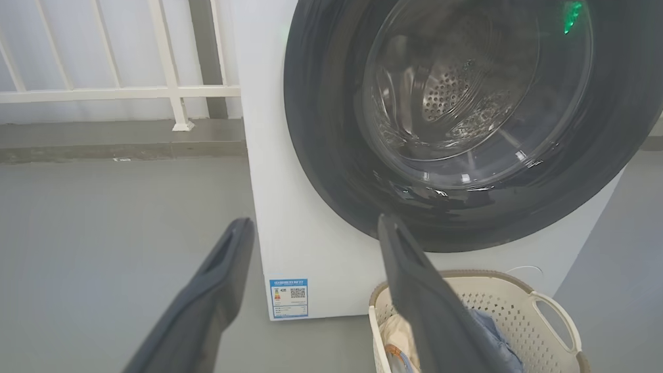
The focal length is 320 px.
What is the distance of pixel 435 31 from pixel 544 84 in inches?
6.98

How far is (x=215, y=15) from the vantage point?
3.174 ft

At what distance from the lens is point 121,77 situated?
1072mm

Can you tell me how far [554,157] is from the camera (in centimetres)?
45.0

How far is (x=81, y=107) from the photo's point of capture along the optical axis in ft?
3.811

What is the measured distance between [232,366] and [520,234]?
1.646ft

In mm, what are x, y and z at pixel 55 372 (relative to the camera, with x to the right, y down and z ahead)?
(-453, 306, 523)

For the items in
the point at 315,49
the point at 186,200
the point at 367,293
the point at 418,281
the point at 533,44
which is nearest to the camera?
the point at 418,281

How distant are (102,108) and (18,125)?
0.337 metres

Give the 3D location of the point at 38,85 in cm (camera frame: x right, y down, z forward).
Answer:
(-99.0, -33.9, 103.3)

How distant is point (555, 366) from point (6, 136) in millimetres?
1654

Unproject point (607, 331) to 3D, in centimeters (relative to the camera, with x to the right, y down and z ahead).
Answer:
(52.4, 27.6, 62.9)

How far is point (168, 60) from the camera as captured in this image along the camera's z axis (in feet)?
3.410

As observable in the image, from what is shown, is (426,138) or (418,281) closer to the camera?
(418,281)

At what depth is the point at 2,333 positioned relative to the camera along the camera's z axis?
1.868ft

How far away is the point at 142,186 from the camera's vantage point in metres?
1.008

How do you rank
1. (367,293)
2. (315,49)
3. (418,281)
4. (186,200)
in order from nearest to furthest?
(418,281) < (315,49) < (367,293) < (186,200)

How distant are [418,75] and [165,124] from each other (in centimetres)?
108.9

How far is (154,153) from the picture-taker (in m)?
1.157

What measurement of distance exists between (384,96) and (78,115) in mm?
1269

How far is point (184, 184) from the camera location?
1.021 meters

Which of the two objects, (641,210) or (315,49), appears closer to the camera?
(315,49)

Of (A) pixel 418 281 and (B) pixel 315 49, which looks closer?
(A) pixel 418 281
